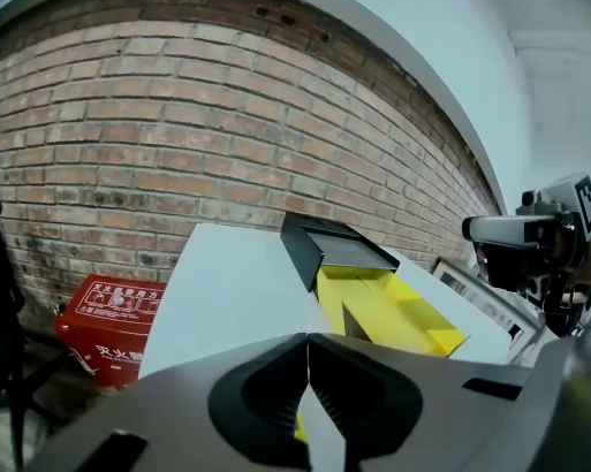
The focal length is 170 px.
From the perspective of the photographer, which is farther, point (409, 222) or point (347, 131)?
point (409, 222)

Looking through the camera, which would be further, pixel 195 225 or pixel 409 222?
pixel 409 222

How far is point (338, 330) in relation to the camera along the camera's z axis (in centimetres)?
21.1

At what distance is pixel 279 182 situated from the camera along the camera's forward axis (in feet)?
1.61

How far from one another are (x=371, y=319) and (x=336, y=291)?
0.08 metres

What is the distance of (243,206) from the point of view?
18.98 inches

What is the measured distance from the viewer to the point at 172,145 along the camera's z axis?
36.3 cm

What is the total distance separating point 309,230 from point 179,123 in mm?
418

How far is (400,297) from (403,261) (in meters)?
0.36

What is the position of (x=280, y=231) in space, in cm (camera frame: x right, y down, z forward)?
(-4.7, -1.3, 54.8)

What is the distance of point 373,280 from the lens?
1.233 feet

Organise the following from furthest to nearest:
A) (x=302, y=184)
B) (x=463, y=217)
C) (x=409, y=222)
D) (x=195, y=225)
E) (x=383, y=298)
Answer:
(x=463, y=217)
(x=409, y=222)
(x=302, y=184)
(x=195, y=225)
(x=383, y=298)

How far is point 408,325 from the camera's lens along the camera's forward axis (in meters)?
0.25

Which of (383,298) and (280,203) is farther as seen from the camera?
(280,203)

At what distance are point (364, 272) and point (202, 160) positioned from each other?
0.47 metres

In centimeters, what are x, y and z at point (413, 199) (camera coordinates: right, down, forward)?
(53.1, -17.4, 69.4)

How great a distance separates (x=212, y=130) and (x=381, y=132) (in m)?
0.53

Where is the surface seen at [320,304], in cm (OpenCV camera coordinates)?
(4.0, 10.9, 26.2)

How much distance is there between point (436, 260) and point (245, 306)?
131.5cm

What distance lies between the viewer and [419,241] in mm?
835

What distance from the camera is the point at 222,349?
156 mm

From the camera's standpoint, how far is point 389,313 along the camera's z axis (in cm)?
27.2

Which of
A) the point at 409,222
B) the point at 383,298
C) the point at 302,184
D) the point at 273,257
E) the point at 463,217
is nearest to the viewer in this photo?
the point at 383,298
